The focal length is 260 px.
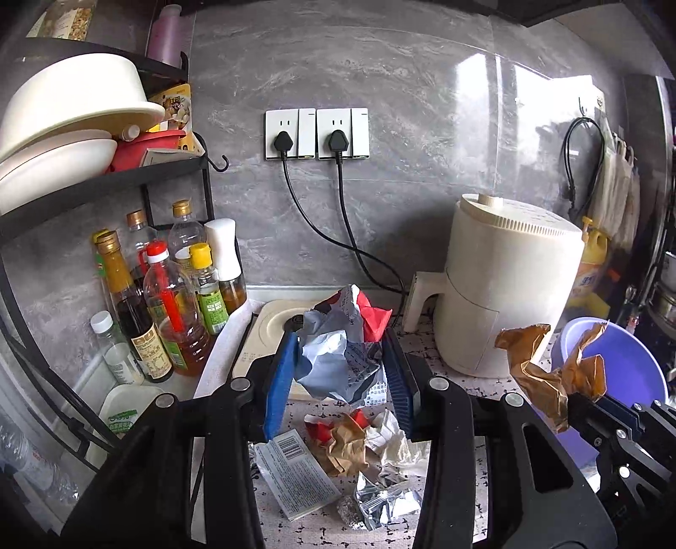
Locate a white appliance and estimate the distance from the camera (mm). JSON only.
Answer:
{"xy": [507, 292], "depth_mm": 278}

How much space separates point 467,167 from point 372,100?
0.21 m

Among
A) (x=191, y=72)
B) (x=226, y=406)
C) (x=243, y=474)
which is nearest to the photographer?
(x=243, y=474)

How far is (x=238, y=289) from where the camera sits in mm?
457

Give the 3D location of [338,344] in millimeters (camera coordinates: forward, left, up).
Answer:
(116, -1, -34)

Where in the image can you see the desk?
(461, 382)

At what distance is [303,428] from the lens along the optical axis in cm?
29.6

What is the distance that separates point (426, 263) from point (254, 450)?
0.45 m

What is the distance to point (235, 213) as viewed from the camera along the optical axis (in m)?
0.46

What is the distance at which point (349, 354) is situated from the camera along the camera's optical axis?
116 mm

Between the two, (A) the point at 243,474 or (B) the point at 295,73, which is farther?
(B) the point at 295,73

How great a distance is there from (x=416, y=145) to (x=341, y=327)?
0.40 m

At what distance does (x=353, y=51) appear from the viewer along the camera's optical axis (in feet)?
1.08

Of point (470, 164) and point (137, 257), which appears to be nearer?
point (137, 257)

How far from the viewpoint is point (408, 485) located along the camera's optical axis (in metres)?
0.21

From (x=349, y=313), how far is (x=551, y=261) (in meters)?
0.29

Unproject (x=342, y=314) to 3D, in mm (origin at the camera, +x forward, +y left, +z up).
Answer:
(122, -2, -21)

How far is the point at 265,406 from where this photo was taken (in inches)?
2.79

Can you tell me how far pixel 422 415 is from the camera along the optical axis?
6.9 cm

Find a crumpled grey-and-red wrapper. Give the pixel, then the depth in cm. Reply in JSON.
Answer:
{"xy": [342, 342], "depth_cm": 11.6}
